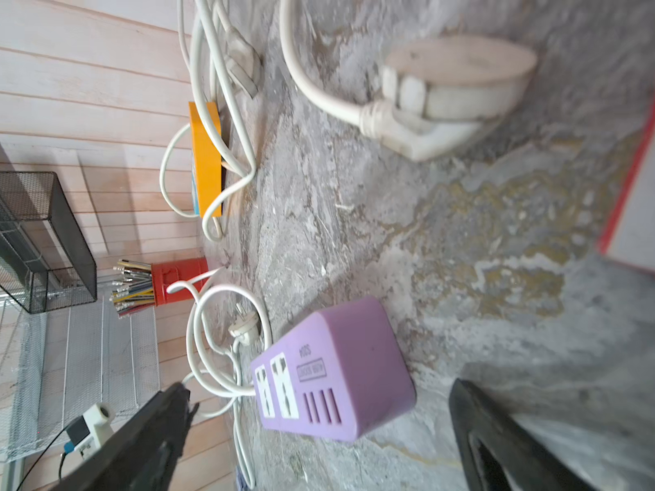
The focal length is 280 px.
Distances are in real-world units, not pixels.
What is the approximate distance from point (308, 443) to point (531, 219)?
0.244 metres

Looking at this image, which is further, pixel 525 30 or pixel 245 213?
pixel 245 213

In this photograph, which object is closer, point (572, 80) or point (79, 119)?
point (572, 80)

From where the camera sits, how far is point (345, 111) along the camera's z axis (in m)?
0.116

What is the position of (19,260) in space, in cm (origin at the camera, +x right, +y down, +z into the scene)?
(-63.2, 2.9, 55.2)

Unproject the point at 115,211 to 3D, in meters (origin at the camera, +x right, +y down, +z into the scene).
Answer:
(-0.546, -0.082, 0.696)

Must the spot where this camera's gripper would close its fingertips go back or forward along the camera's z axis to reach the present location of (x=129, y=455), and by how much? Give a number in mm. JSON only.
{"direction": "back", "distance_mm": 30}

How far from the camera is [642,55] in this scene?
0.182ft

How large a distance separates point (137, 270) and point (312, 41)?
2.052 ft

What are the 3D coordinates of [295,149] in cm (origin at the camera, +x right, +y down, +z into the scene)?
(-2.3, -6.3, 19.2)

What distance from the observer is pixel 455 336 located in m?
0.100

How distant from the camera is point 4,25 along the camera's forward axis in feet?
1.258

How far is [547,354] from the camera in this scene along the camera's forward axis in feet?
0.249

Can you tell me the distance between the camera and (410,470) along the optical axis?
0.130 m

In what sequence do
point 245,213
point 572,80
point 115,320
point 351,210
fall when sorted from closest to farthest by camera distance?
point 572,80, point 351,210, point 245,213, point 115,320

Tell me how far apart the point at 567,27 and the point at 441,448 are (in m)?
0.131

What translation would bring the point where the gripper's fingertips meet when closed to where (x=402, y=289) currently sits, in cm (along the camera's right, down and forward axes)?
(3.4, -3.1, 2.6)

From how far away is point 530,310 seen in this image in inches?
3.10

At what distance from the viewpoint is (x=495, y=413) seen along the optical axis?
0.080 metres

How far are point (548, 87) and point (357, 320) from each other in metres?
0.100

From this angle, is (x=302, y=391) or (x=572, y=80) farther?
(x=302, y=391)

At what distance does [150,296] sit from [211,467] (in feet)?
1.534

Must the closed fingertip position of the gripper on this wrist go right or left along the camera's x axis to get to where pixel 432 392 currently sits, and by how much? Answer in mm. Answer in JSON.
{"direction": "right", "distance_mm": 43}

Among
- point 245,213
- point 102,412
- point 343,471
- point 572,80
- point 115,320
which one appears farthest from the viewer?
point 115,320

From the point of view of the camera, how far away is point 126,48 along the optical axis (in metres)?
0.453

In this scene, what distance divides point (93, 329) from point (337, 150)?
88.7cm

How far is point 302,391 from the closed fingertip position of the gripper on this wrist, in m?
0.066
